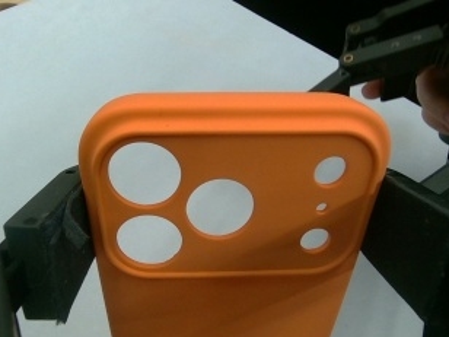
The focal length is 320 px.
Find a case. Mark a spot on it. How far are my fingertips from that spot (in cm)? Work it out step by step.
Where the fingertips would meet: pixel (220, 180), depth ~ 11.2 cm
Case: pixel (233, 291), depth ~ 8.4 cm
Ahead = object depth - fingertip depth = 8.4 - 11.2 = -2.8 cm
Right of the fingertips ~ 0.1 cm
Down from the fingertips ~ 2.9 cm
Total distance = sqrt(ahead**2 + right**2 + down**2) = sqrt((-2.8)**2 + 0.1**2 + 2.9**2) = 4.0 cm
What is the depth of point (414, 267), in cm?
6.8
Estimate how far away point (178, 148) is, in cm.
6.5
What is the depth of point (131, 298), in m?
0.084
